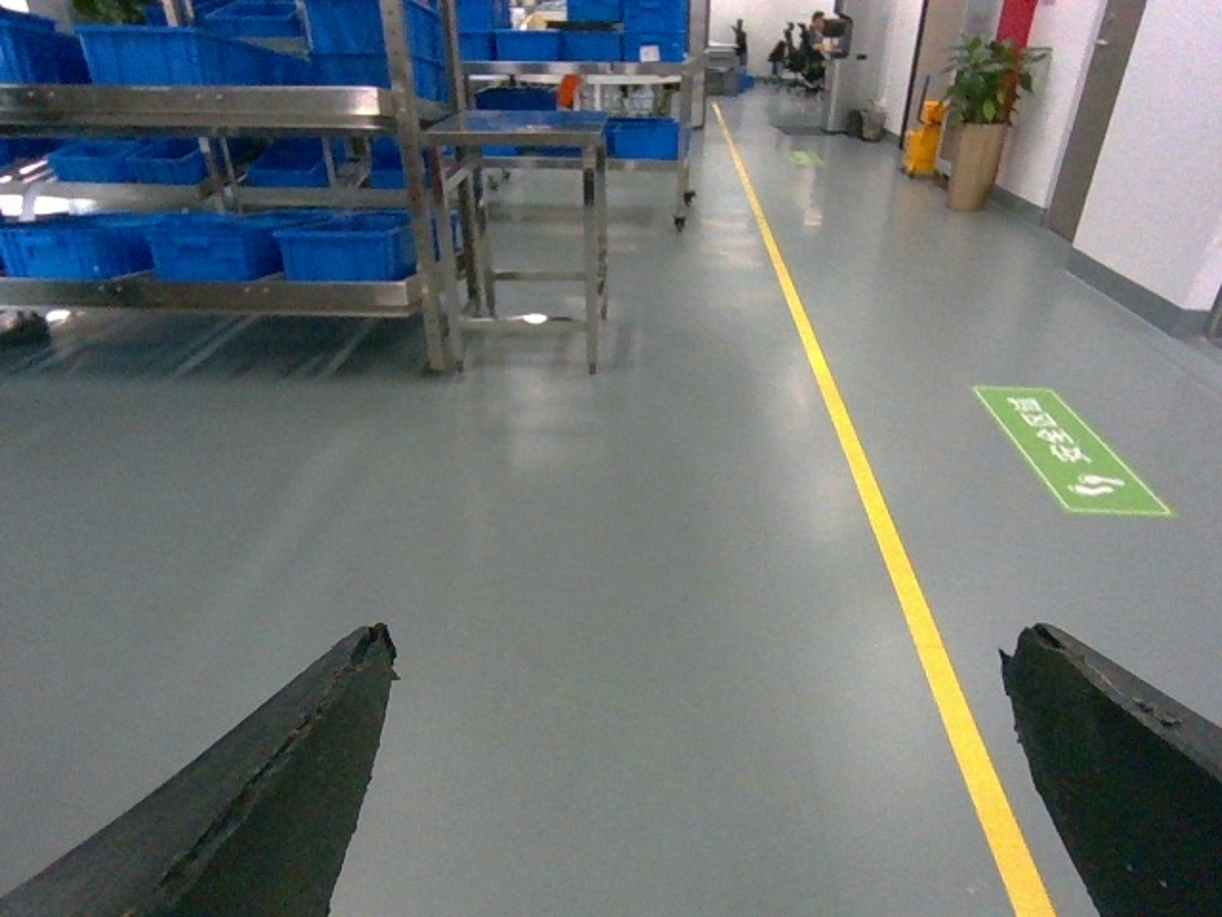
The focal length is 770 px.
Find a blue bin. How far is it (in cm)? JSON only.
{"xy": [358, 247], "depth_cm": 231.9}
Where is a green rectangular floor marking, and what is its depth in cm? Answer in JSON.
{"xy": [1089, 478], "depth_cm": 208.7}
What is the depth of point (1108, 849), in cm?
8.3
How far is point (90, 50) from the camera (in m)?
2.12
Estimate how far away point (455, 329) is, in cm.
260.9
